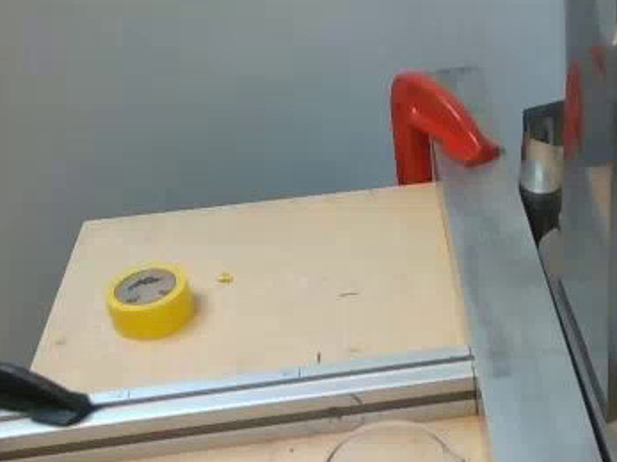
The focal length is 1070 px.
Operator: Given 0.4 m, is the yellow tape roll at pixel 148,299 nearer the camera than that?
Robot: no
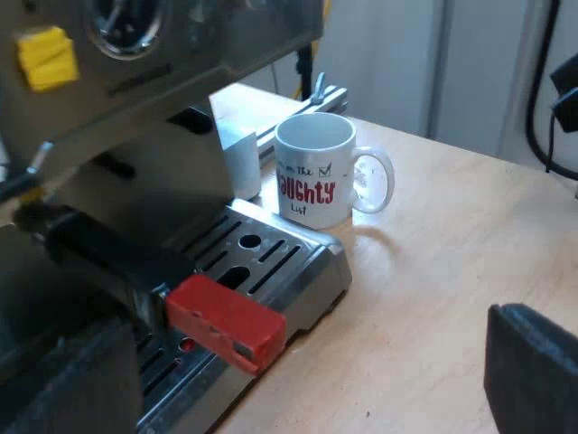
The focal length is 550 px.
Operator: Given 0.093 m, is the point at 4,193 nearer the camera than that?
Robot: no
